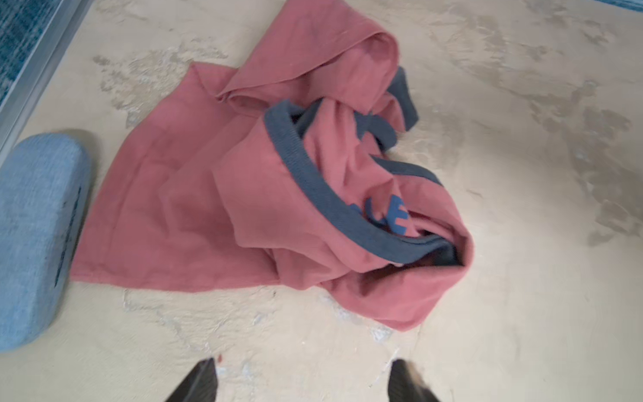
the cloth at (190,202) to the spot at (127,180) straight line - 6.8 cm.
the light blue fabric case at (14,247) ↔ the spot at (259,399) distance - 20.9 cm.
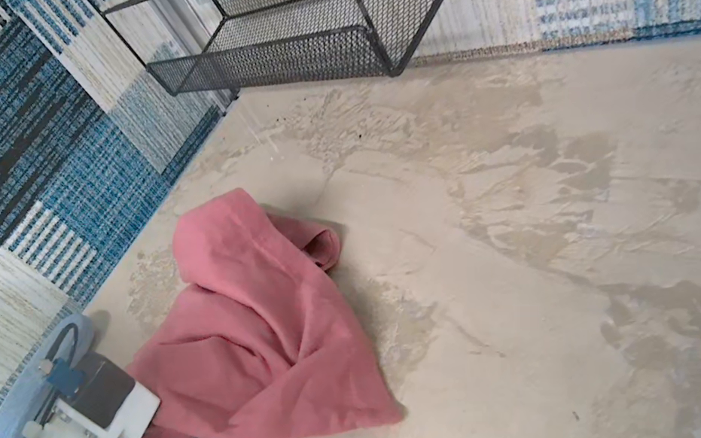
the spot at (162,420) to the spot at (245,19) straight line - 48.3 cm.
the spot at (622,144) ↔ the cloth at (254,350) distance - 26.4 cm.
